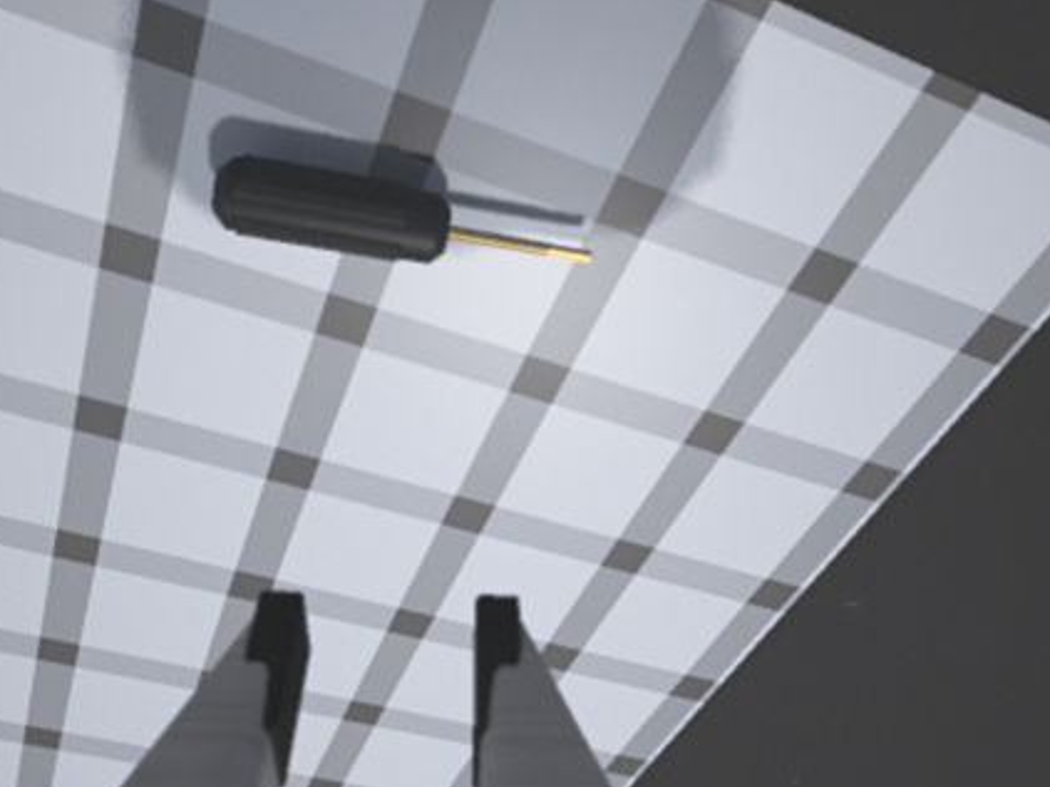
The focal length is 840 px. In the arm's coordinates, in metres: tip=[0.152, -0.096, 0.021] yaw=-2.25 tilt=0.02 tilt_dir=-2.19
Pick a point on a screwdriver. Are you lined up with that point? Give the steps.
Screwdriver: pixel (348, 214)
Spot straight below the gripper: (421, 223)
Error right in the image ~ -0.015 m
Error up in the image ~ 0.002 m
Image right, in the arm's axes = (cos(yaw), sin(yaw)) = (cos(-2.25), sin(-2.25)) = (-0.628, -0.778)
Image up, in the arm's axes = (-sin(yaw), cos(yaw)) = (0.778, -0.628)
Move = error right * image right + error up * image up = -0.015 * (-0.628, -0.778) + 0.002 * (0.778, -0.628) = (0.011, 0.010) m
Target = tip + move = (0.152, -0.096) + (0.011, 0.010) = (0.163, -0.086) m
Distance to move = sqrt(0.011**2 + 0.010**2) = 0.015 m
Lined up (within 0.02 m)? 0.015 < 0.02, so yes
